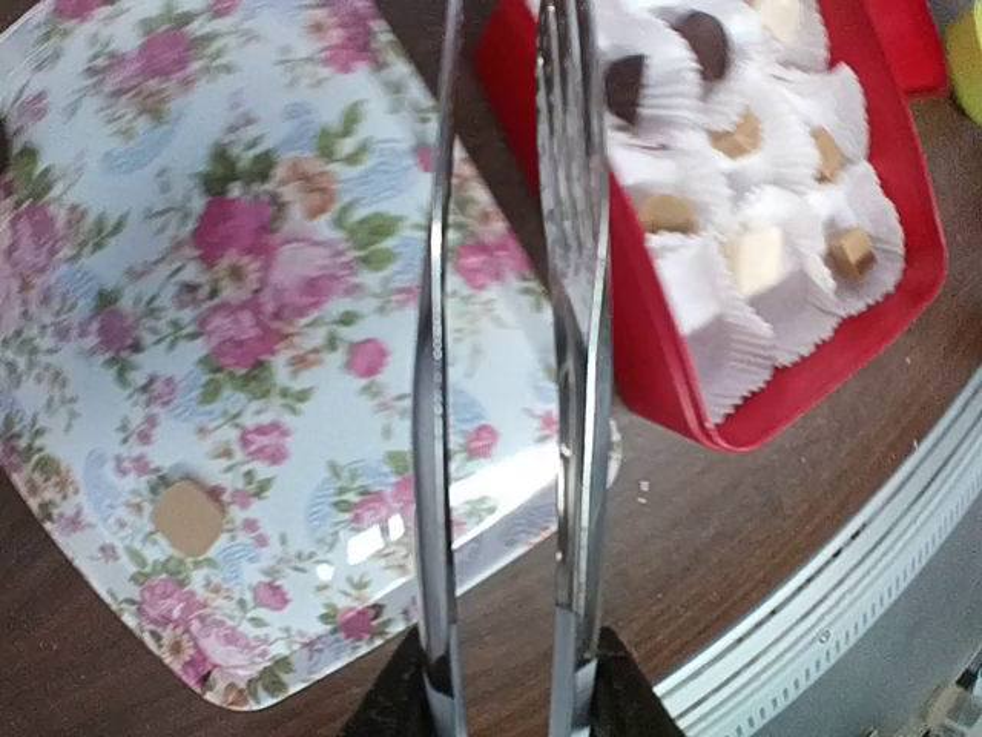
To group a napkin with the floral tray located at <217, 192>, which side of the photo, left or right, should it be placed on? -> left
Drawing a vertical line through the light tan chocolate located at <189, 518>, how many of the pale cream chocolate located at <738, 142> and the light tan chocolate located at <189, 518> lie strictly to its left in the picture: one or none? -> none
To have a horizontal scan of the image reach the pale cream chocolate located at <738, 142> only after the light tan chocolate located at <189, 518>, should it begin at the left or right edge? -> left
